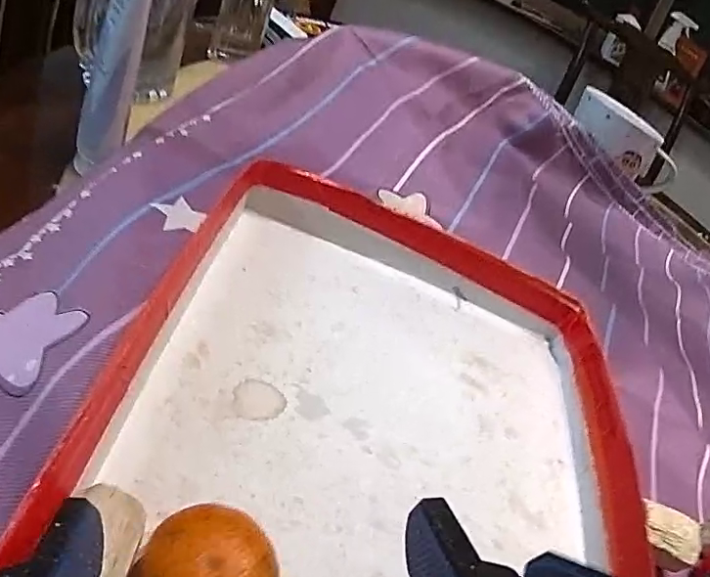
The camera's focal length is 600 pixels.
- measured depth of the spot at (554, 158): 57.8 centimetres.
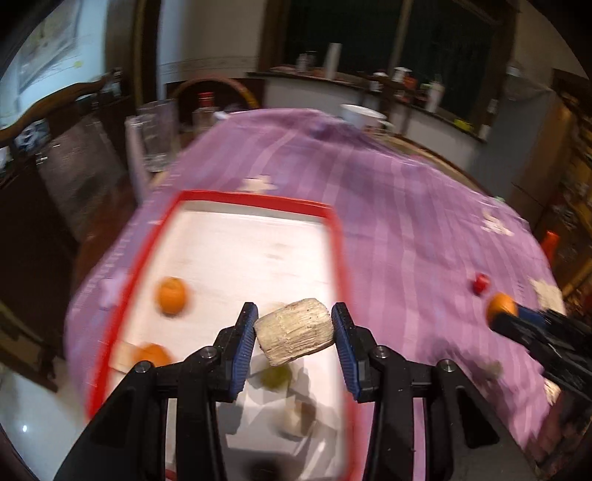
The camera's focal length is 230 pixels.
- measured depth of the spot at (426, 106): 123.4 centimetres.
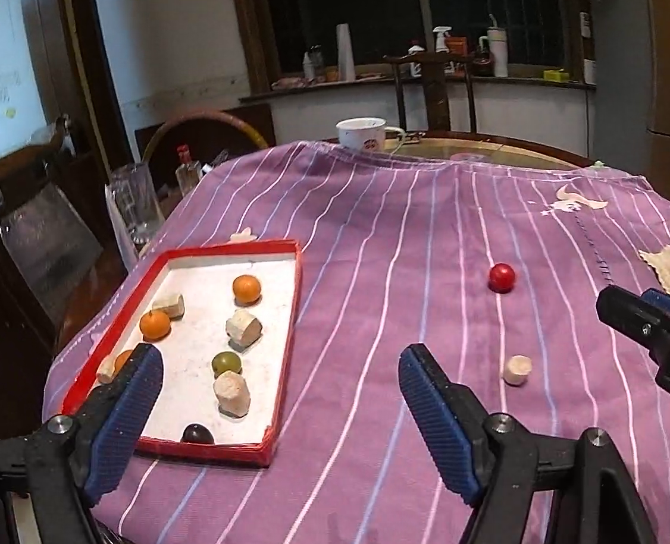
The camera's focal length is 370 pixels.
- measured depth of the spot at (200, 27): 145.3 centimetres.
